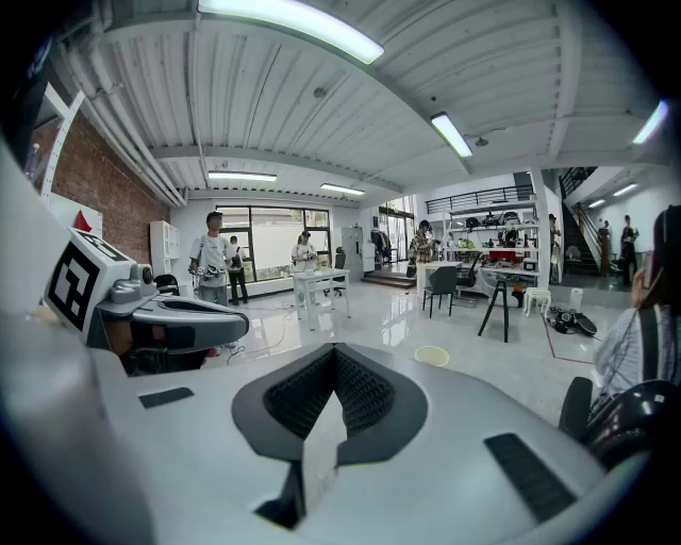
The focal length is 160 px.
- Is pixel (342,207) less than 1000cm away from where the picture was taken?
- Yes.
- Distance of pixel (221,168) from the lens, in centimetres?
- 239.9cm.
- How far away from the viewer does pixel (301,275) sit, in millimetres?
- 2324mm.
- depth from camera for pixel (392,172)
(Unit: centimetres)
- 335.4cm.
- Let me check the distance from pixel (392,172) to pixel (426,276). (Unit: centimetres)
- 246.2cm.
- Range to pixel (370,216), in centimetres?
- 575.1cm.
